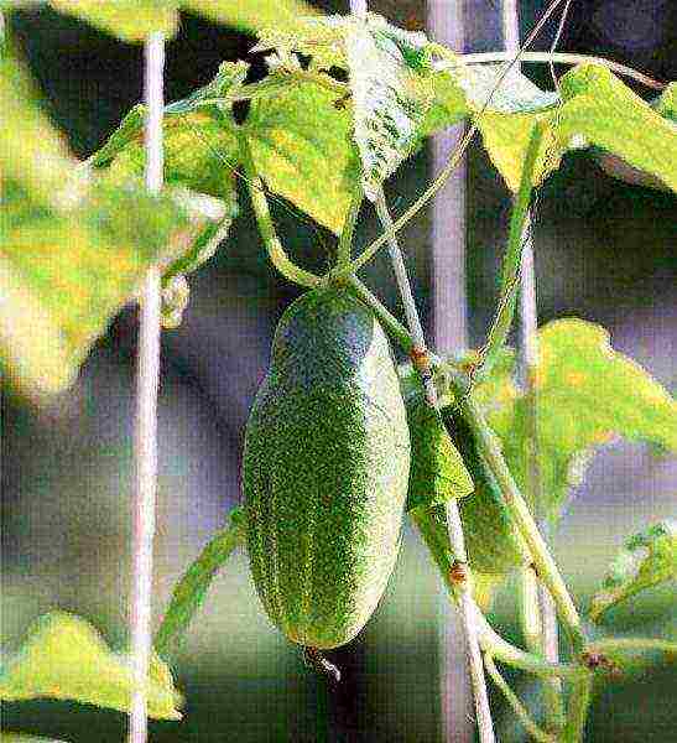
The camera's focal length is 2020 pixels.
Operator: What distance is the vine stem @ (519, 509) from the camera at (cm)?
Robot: 77.3 centimeters
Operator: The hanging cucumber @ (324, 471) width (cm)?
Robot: 5.6 centimeters
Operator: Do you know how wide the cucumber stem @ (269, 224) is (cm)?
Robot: 0.6 centimeters
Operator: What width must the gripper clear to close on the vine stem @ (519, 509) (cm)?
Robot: 0.7 centimeters
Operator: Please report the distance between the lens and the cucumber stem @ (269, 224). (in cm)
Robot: 77.0 centimeters
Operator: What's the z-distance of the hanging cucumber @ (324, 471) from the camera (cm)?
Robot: 68.3 centimeters
